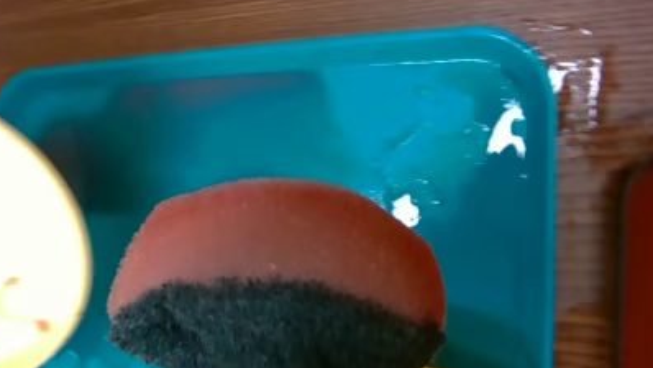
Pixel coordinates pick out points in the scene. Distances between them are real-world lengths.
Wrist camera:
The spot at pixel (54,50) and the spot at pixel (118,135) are 92 mm apart.
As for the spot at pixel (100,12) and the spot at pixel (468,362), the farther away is the spot at pixel (100,12).
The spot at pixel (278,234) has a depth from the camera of 70 mm.
